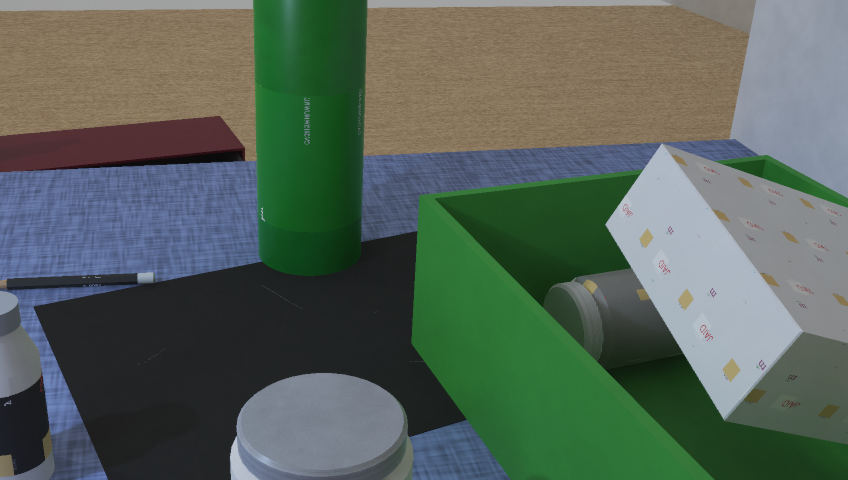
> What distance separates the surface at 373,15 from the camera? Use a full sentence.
The range from the camera to the surface at 373,15 is 517.8 cm.
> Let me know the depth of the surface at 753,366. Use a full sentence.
Relative to the camera, the surface at 753,366 sits at a depth of 50.5 cm.
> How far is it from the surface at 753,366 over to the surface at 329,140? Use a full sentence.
Taking depth into account, the surface at 753,366 and the surface at 329,140 are 40.1 cm apart.
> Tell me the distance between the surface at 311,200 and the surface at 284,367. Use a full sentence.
In the real scene, the surface at 311,200 and the surface at 284,367 are separated by 15.4 cm, point to point.
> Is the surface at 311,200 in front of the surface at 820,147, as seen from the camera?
yep
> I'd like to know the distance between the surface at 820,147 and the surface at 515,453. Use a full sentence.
Measured point to point, the surface at 820,147 and the surface at 515,453 are 60.9 cm apart.
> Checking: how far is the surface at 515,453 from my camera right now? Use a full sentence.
From the viewpoint of this photo, the surface at 515,453 is 61.1 cm away.
